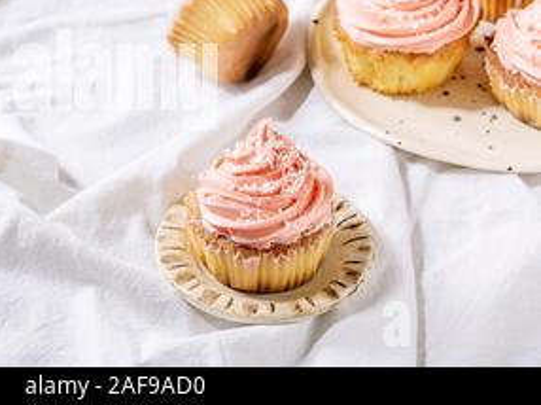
[request] Please work out how wide the cupcake with pink buttercream swirl at x=261, y=214 is. No need to be exact. Tell me briefly.
[reply] It's about 0.07 metres across.
[request] Measure longest side of the gold fluted cupcake liner at x=258, y=260. No need to be exact. Tell me briefly.
[reply] 0.06 metres or so.
[request] Please, the length of the small round saucer at x=269, y=305? No need to be exact. Tell me briefly.
[reply] It measures roughly 0.10 metres.
